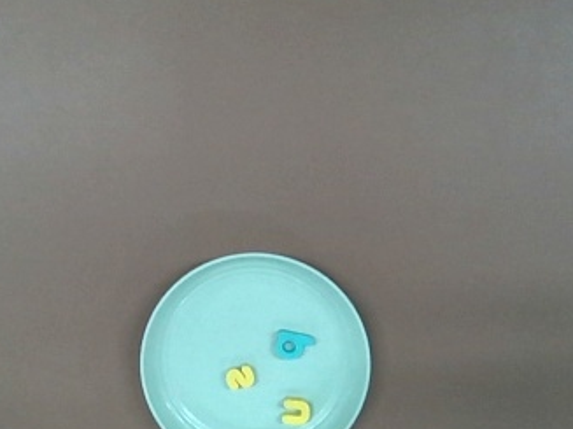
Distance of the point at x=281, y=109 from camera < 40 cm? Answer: no
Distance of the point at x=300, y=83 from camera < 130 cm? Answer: yes
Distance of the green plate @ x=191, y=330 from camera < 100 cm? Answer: yes
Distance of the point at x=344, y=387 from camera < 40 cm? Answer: no
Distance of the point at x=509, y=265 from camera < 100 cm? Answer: yes
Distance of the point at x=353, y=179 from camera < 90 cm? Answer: yes
